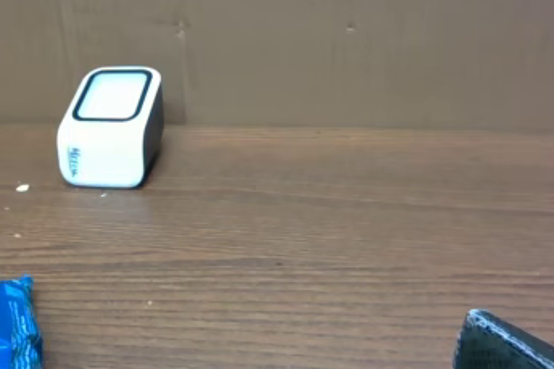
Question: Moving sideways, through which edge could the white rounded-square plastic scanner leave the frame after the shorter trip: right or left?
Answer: left

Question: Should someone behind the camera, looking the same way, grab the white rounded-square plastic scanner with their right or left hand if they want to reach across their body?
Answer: right

